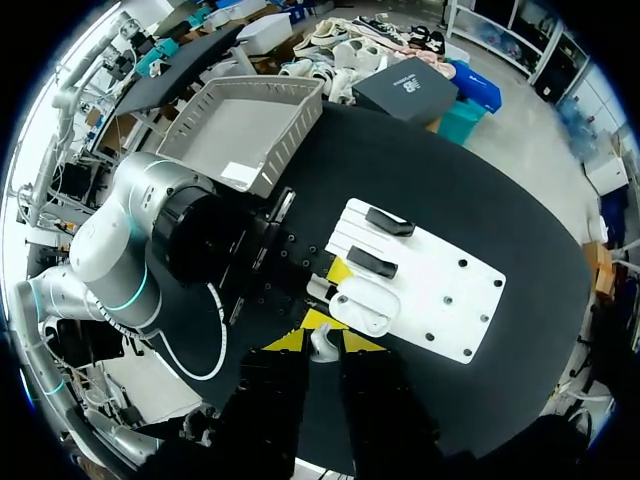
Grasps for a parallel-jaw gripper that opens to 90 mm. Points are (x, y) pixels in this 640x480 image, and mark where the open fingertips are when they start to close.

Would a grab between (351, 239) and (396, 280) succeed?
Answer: Yes

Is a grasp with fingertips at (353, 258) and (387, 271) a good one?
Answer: No

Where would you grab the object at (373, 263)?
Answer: [[364, 276], [377, 249]]

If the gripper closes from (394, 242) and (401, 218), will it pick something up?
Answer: Yes

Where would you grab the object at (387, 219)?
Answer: [[382, 239], [393, 212]]

